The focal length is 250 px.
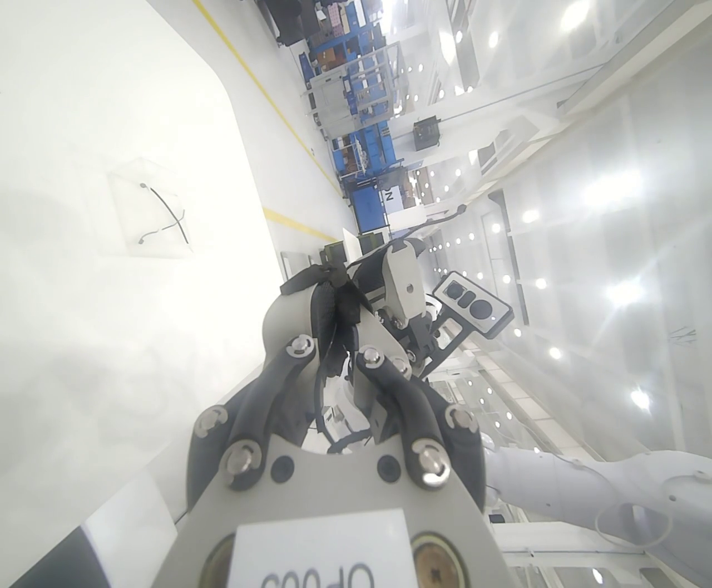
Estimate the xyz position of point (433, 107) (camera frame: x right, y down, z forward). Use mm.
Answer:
(1778, -3622, 4864)

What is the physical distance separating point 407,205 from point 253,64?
15.693ft

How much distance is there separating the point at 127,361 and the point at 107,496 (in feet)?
0.355

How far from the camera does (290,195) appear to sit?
9.034 ft

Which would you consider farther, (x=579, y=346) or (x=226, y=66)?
(x=579, y=346)

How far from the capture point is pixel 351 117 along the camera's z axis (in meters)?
4.911

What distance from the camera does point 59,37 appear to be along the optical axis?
9.64 inches

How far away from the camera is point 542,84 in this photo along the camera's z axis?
432.1 centimetres

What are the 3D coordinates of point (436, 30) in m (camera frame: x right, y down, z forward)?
(1.798, -4.960, 4.715)

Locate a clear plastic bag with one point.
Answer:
(151, 216)

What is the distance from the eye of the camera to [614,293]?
12.788ft

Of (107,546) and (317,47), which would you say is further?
(317,47)

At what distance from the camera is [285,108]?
3262 millimetres

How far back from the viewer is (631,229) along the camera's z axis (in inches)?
142.90

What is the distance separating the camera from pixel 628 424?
3974mm

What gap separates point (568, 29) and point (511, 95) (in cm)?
95.5

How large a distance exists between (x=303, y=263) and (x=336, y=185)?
3381 millimetres

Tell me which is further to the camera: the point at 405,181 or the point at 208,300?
the point at 405,181
